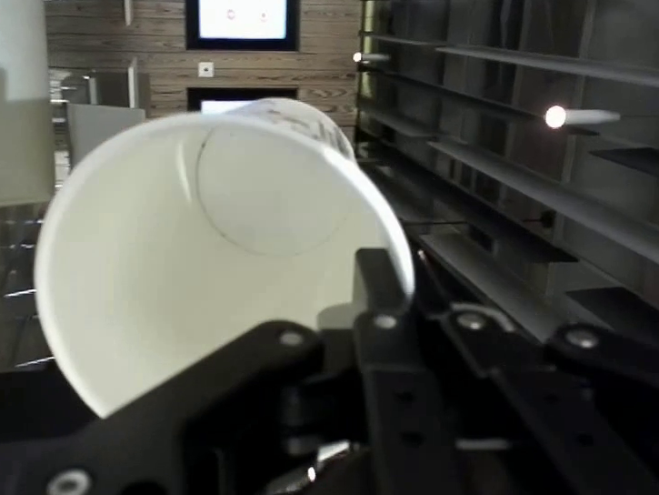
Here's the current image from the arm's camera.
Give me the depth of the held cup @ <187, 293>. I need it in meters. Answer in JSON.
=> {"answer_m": 0.207}
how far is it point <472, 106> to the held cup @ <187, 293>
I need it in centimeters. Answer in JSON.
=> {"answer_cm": 349.9}
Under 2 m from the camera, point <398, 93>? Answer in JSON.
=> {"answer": false}
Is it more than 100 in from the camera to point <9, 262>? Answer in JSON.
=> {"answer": true}
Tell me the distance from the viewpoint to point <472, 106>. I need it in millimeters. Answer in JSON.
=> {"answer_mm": 3535}
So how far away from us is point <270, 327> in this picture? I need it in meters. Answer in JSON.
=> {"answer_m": 0.120}
